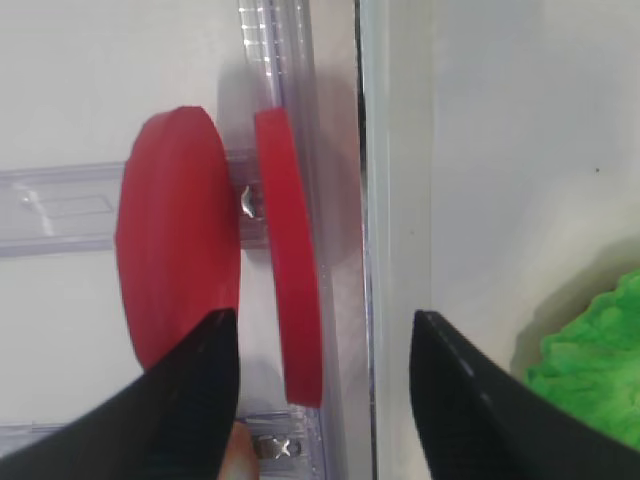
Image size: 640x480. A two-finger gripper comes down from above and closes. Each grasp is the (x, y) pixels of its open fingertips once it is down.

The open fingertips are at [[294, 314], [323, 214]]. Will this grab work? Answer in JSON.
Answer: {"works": false, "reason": "too_narrow"}

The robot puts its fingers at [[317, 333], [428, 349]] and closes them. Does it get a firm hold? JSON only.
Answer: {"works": false, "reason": "finger_hits_object"}

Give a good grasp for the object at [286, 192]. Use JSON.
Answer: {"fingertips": [[246, 251], [364, 234]]}

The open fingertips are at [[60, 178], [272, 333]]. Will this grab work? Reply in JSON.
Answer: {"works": false, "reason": "blocked"}

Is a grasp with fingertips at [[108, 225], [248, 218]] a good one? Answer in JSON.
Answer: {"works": true}

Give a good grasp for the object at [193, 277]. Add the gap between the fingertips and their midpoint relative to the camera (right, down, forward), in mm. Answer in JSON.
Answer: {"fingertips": [[155, 79], [198, 335]], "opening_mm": 73, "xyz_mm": [-37, 1, 128]}

